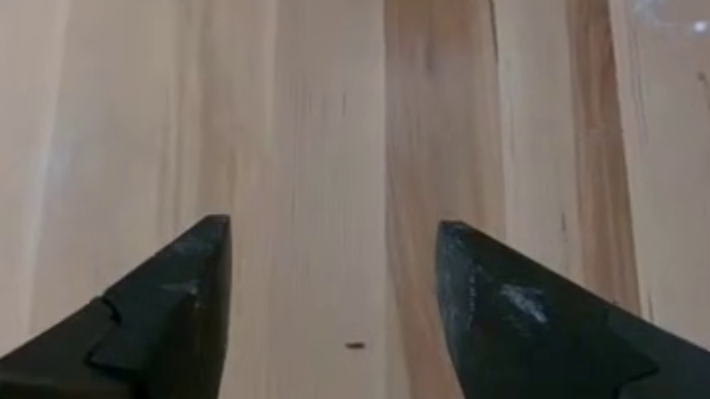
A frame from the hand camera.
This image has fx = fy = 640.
What distance is the spot at (685, 205) from the camera at? Round it.
Answer: 10 inches.
How far do you reckon the spot at (310, 257) is from the spot at (165, 265)? Round it.
Answer: 6 inches.
How much distance separates the camera from the spot at (595, 4)? Round it.
Answer: 10 inches.
Estimate how far from the lens the spot at (699, 227) is. Round it.
Answer: 9 inches.
Depth to the spot at (165, 265), please. Round it.
Answer: 3 inches.
what depth is the spot at (40, 96) at
Round it.
Answer: 10 inches.
How far is the spot at (562, 139) from where the picture was taken? Round it.
Answer: 10 inches.
The spot at (310, 257) is how far from the camera? Round it.
Answer: 9 inches.
